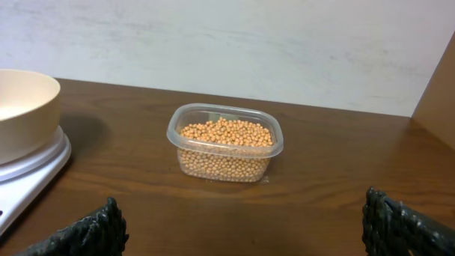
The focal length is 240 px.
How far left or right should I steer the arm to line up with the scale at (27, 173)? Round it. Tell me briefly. About 25 cm to the left.
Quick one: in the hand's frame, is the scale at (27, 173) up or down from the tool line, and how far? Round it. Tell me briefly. Move 9 cm down.
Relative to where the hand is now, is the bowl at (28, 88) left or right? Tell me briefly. My answer: left.
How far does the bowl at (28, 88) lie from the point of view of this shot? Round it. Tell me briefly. About 33 cm.
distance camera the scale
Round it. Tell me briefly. Its depth is about 28 cm.
